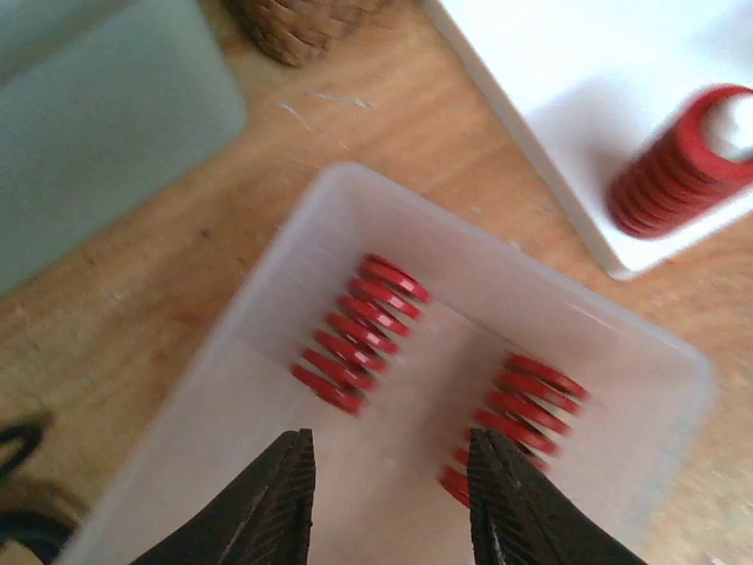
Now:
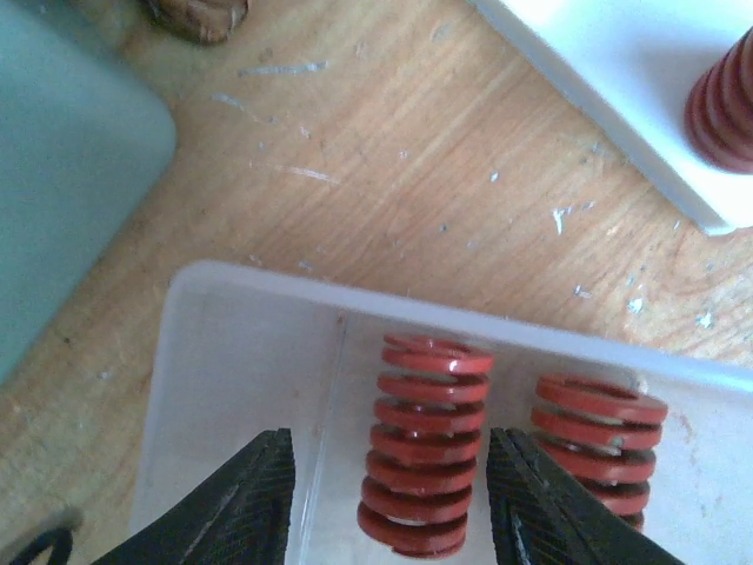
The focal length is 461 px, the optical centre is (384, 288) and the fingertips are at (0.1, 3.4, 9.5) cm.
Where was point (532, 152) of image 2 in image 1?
[505, 199]
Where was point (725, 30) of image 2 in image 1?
[639, 145]
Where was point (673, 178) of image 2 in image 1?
[594, 232]
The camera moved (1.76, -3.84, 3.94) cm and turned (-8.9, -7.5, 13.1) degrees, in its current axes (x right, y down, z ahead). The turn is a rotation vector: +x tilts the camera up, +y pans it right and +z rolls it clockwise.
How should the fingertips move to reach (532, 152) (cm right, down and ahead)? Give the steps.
Same point in image 1: (505, 199)
Lens distortion: small
Corrected for the turn = (505, 199) rotated by (8.9, 7.5, -13.1) degrees = (545, 81)
Disparity in y = 81 - 152 = -71 px
Pixels from centre = 81 - 288 = -207 px
Depth = (focal length * move down - pixels from centre * move ahead) / disparity = (461 * (-3.84) - (-207) * 3.94) / (-71) = (-1770.24 - (-815.58)) / (-71) = -954.66 / (-71) = 13.4 cm
Right of the camera = (x - centre x) * depth / focal length = (532 - 384) * 13.4 / 461 = 4.3 cm
Down from the camera = (y - centre y) * depth / focal length = (152 - 288) * 13.4 / 461 = -4.0 cm
Offset = (right, down, depth) - fingertips = (4.3, -4.0, 13.4) - (0.1, 3.4, 9.5) = (4.2, -7.4, 3.9) cm
Between the fingers? no
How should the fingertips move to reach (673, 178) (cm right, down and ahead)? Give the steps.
Same point in image 1: (594, 232)
Lens distortion: small
Corrected for the turn = (594, 232) rotated by (8.9, 7.5, -13.1) degrees = (653, 91)
Disparity in y = 91 - 178 = -87 px
Pixels from centre = 91 - 288 = -197 px
Depth = (focal length * move down - pixels from centre * move ahead) / disparity = (461 * (-3.84) - (-197) * 3.94) / (-87) = (-1770.24 - (-776.18)) / (-87) = -994.06 / (-87) = 11.4 cm
Right of the camera ≈ 7.3 cm
Down from the camera ≈ -2.8 cm
Offset = (right, down, depth) - fingertips = (7.3, -2.8, 11.4) - (0.1, 3.4, 9.5) = (7.2, -6.2, 1.9) cm
Between the fingers? no
